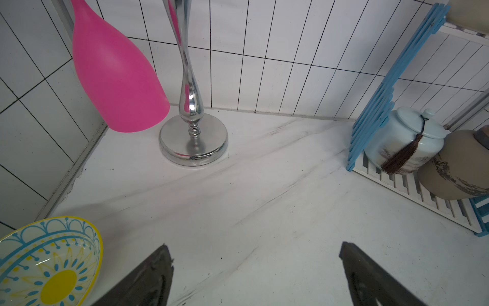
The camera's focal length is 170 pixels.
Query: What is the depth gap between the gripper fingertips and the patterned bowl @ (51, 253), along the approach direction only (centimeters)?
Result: 8.0 centimeters
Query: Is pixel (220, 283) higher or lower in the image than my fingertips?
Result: lower
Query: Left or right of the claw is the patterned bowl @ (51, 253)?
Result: left
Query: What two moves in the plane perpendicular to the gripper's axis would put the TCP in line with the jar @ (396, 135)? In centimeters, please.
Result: 32.7 centimeters right; 5.3 centimeters down
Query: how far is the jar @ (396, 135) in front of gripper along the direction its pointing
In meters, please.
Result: 0.301 meters
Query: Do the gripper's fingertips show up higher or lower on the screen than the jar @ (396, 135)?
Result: lower
